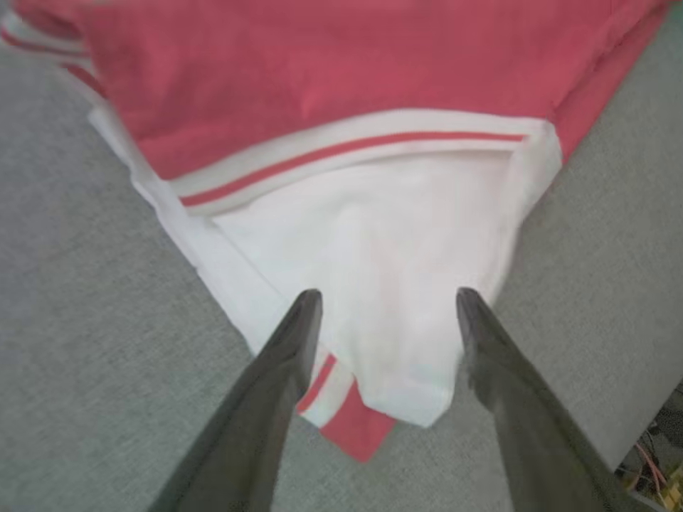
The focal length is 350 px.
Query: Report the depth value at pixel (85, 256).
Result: approximately 0.137 m
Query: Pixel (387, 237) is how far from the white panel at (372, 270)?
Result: approximately 0.016 m
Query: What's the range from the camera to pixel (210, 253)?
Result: approximately 0.139 m
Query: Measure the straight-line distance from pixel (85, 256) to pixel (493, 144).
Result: approximately 0.173 m
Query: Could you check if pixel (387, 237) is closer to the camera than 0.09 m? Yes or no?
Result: no
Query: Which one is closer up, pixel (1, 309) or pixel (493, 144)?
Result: pixel (1, 309)
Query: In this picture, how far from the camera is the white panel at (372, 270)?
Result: approximately 0.142 m
